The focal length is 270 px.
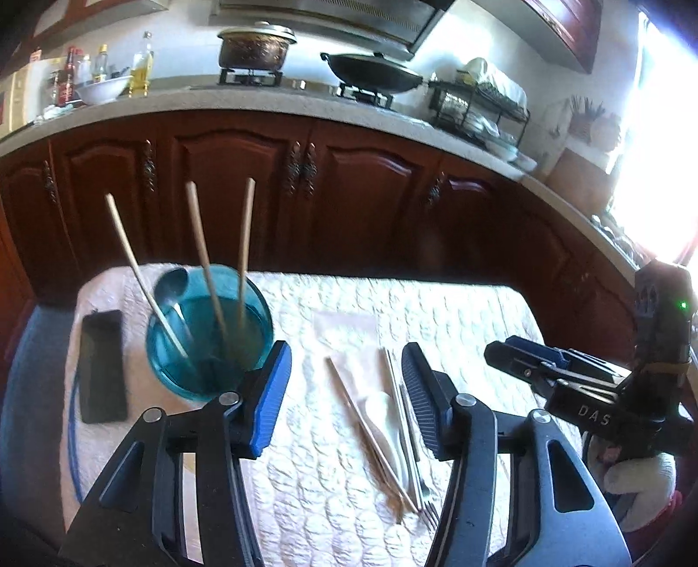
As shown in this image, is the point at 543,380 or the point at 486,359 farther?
the point at 486,359

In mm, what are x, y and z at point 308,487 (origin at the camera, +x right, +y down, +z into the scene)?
(-39, 216, 227)

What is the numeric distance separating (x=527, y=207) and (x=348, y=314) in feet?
2.809

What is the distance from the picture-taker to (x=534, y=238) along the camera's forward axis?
792 millimetres

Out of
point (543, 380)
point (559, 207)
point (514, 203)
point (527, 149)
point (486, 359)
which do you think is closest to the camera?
point (543, 380)

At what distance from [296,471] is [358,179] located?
27.56 inches

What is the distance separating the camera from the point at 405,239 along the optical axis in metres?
0.914

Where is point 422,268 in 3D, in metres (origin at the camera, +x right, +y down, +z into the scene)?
(0.306, -0.065, 1.036)

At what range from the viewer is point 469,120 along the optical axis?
0.949 meters

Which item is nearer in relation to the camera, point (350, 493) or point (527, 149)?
point (350, 493)

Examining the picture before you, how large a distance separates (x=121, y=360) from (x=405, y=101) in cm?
139.4

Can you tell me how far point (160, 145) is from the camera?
487 mm

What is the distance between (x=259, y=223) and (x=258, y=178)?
0.143 meters

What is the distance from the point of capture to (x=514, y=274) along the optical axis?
892mm

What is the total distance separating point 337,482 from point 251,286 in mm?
231

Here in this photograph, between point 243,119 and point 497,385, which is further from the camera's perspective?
point 243,119

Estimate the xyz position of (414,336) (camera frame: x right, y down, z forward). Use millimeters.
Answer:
(112, 82, 420)

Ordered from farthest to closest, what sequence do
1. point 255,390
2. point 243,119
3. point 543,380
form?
1. point 243,119
2. point 543,380
3. point 255,390

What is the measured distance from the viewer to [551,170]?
106.5 centimetres

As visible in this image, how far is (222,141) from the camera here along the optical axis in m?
0.545

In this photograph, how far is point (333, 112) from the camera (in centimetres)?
55.1

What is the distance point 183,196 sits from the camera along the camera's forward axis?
608 mm

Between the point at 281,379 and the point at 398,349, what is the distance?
32.5 centimetres
